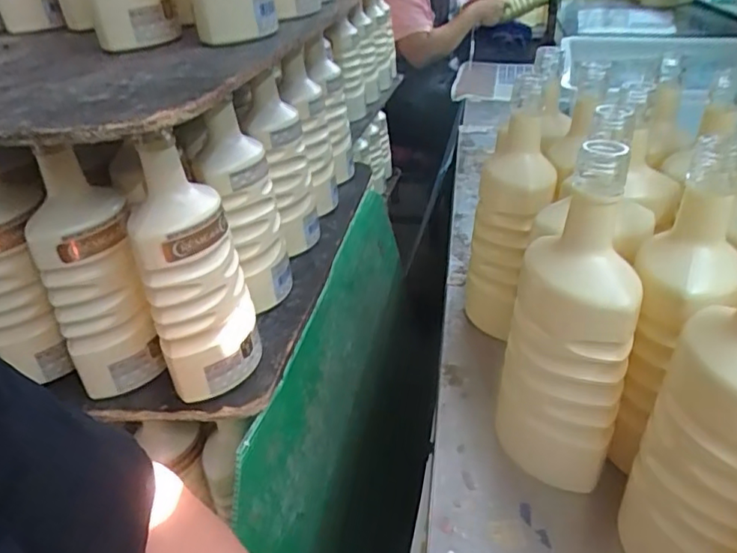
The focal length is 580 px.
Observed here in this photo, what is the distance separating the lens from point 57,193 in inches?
18.08

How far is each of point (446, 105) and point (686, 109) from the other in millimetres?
450

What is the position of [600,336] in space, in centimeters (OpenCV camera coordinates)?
(14.7, 3.8, 36.9)

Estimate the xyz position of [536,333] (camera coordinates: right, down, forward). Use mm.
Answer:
(116, 40, 402)

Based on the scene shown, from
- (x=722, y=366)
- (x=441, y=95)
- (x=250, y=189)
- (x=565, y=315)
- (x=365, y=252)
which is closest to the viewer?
(x=722, y=366)

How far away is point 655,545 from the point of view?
36.3 cm

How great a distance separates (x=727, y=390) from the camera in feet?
0.965

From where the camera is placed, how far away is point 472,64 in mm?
996

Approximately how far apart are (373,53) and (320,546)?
704 millimetres

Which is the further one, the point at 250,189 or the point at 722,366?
the point at 250,189

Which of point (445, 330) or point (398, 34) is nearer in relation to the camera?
point (445, 330)

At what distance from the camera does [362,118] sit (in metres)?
0.979

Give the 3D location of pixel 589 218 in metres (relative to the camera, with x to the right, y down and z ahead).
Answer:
(0.141, -0.037, 0.370)

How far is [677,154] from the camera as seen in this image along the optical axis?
530 mm

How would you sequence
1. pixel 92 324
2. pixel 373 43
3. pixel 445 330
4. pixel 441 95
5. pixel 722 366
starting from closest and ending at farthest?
pixel 722 366, pixel 92 324, pixel 445 330, pixel 373 43, pixel 441 95

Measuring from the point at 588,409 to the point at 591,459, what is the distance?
0.147 ft

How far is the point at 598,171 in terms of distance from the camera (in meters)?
0.353

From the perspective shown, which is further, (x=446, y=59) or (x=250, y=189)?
(x=446, y=59)

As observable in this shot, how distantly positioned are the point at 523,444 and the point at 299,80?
1.545 ft

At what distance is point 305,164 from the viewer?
2.176 ft

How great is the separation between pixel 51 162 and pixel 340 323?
0.363m

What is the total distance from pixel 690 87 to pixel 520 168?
0.282 metres

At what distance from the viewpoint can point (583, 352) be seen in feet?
1.251
